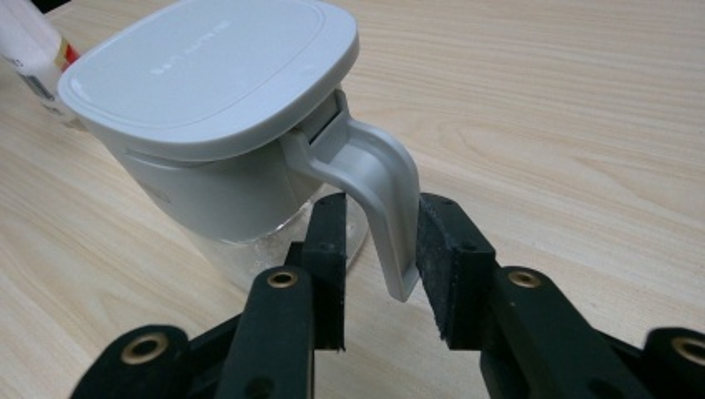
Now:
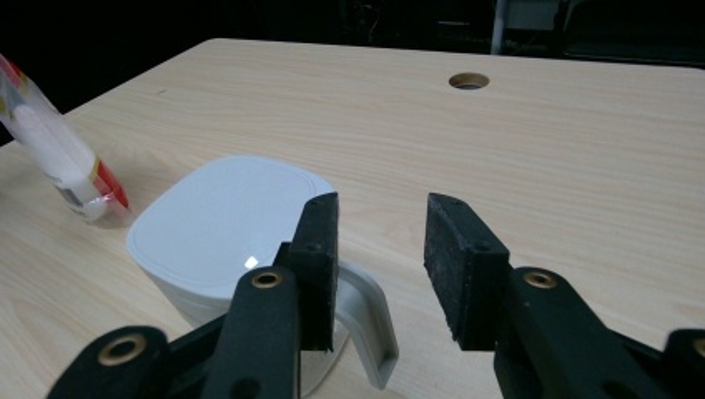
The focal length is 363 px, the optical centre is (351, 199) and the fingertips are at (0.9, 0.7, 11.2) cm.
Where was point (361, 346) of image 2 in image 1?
[383, 245]
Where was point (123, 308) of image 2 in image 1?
[107, 213]
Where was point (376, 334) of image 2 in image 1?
[401, 234]
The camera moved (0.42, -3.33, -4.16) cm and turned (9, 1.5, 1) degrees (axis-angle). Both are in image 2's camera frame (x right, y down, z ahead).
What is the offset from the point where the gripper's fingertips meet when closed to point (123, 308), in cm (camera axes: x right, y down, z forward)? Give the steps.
In image 1: (107, 213)
Lens distortion: small
Without the rotation = (107, 213) rotated by (-9, -1.5, -1) degrees = (89, 276)
Shift in x = 89 − 123 = -34 px
Pixels from centre = 89 − 351 = -262 px
Depth = (focal length × move right − pixels from centre × move ahead) ÷ shift = (363 × 0.42 − (-262) × (-4.16)) ÷ (-34) = (152.46 − 1089.92) ÷ (-34) = -937.46 ÷ (-34) = 27.6 cm
Right of the camera ≈ -17.5 cm
Down from the camera ≈ 8.4 cm
From the fingertips = (right, down, depth) − fingertips = (-17.5, 8.4, 27.6) − (0.9, 0.7, 11.2) = (-18.4, 7.7, 16.4) cm
Between the fingers? no
